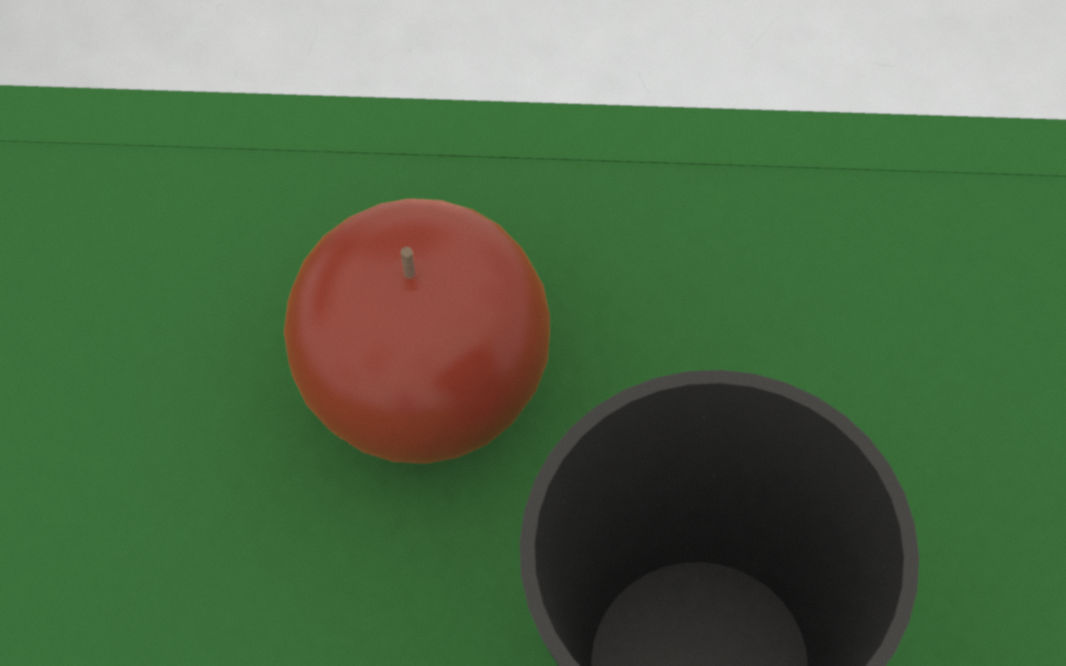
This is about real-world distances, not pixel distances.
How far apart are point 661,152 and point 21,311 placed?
16.7cm

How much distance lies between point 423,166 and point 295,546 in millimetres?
107

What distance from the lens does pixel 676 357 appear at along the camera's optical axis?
53.7 centimetres

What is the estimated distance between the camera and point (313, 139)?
22.28 inches

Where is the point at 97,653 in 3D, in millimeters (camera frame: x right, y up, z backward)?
(-101, -74, -506)

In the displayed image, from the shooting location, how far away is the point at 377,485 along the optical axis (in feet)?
1.718

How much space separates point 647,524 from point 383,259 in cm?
8.3

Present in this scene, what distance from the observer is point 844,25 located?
2003 millimetres

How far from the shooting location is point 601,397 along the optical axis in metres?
0.533

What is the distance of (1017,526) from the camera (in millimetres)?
516

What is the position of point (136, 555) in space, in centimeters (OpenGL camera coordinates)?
(-9.4, -5.3, -51.7)

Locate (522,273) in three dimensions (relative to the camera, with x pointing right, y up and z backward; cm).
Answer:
(-0.2, 1.4, -49.7)

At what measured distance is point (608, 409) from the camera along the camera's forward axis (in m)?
0.446

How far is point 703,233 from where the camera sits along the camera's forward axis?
0.552 metres

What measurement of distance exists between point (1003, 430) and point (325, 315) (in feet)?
0.547

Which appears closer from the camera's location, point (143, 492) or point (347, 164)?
point (143, 492)

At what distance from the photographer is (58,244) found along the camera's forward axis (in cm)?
55.4

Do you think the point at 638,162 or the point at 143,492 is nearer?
the point at 143,492

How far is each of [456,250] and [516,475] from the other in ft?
0.212

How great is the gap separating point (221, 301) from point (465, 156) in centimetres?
7.3
